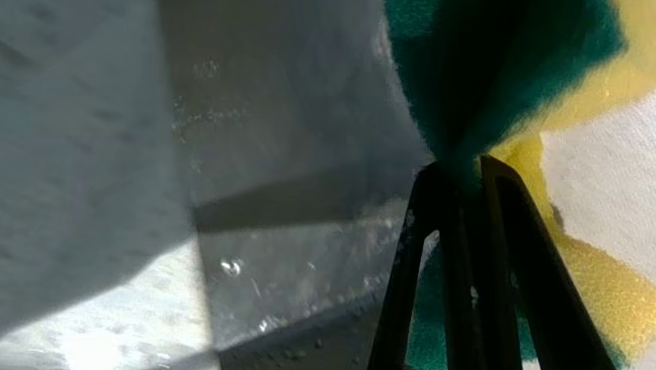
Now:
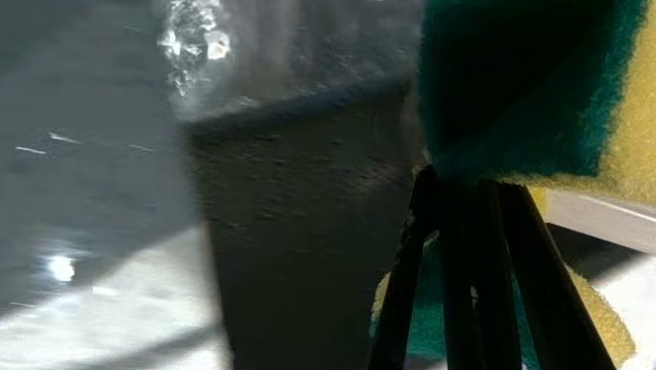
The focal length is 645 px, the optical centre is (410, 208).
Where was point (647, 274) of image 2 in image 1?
out of view
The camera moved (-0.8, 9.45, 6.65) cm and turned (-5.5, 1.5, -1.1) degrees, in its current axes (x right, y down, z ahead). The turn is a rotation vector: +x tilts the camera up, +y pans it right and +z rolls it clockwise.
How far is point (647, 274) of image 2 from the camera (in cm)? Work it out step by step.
Same point in image 1: out of view, so can't triangulate
Depth ≈ 30.3 cm
